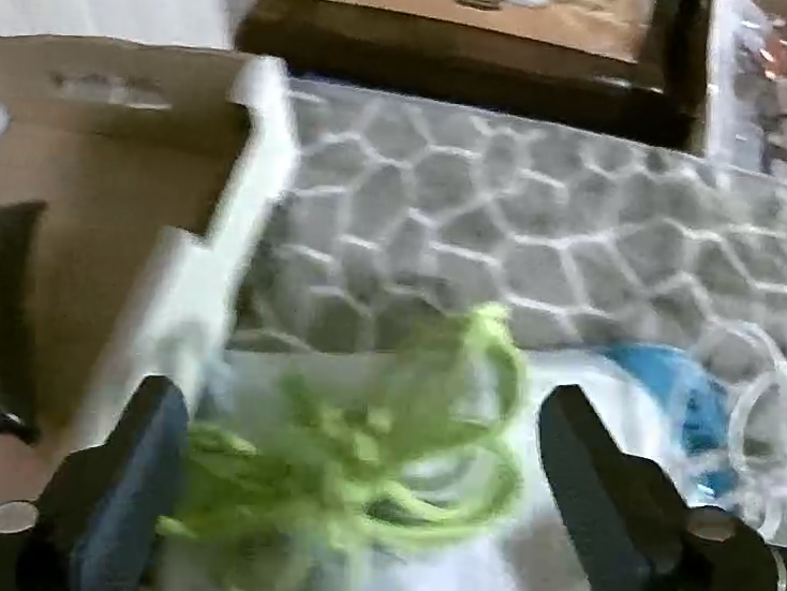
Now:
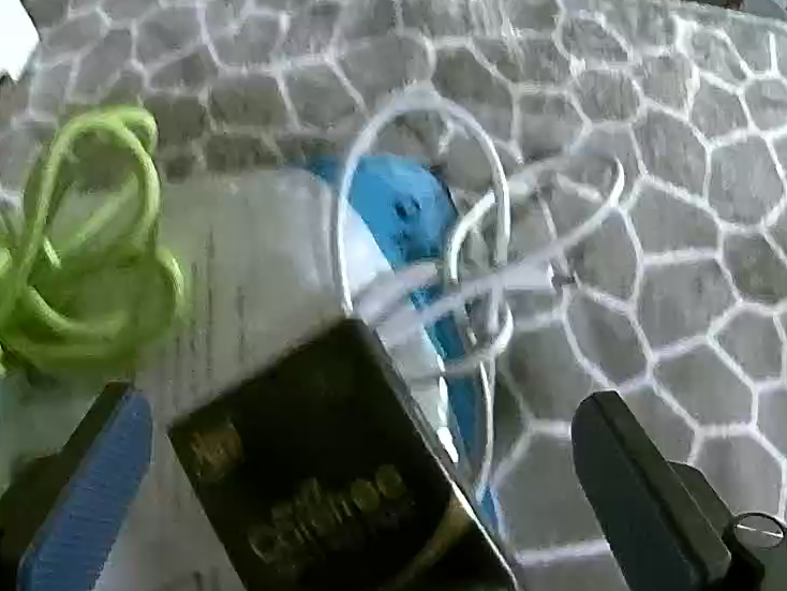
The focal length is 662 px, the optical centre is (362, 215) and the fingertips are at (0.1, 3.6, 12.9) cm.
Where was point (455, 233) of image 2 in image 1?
[729, 424]
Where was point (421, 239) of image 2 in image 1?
[703, 427]
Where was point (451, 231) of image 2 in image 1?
[726, 421]
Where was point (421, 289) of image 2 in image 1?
[707, 473]
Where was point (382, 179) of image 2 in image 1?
[672, 372]
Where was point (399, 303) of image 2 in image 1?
[691, 484]
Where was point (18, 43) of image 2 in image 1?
[283, 167]
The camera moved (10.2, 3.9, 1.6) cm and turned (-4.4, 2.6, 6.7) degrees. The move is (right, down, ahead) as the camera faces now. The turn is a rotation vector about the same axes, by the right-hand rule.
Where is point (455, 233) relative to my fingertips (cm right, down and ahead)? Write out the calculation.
Match in image 1: (729, 424)
Lens distortion: too large to triangulate
Estimated depth ≈ 19.9 cm
Right of the camera = (x − centre x) × depth / focal length = (455 − 362) × 19.9 / 662 = 2.8 cm
Down from the camera = (y − centre y) × depth / focal length = (233 − 215) × 19.9 / 662 = 0.5 cm
Offset = (right, down, depth) − fingertips = (2.8, 0.5, 19.9) − (0.1, 3.6, 12.9) = (2.7, -3.1, 7.0) cm
If I closed now, would that point be between the fingertips? no
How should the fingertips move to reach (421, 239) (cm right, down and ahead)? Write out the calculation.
Match in image 1: (703, 427)
Lens distortion: too large to triangulate
Estimated depth ≈ 20.0 cm
Right of the camera = (x − centre x) × depth / focal length = (421 − 362) × 20.0 / 662 = 1.8 cm
Down from the camera = (y − centre y) × depth / focal length = (239 − 215) × 20.0 / 662 = 0.7 cm
Offset = (right, down, depth) − fingertips = (1.8, 0.7, 20.0) − (0.1, 3.6, 12.9) = (1.7, -2.9, 7.1) cm
If I closed now, would that point be between the fingertips? no
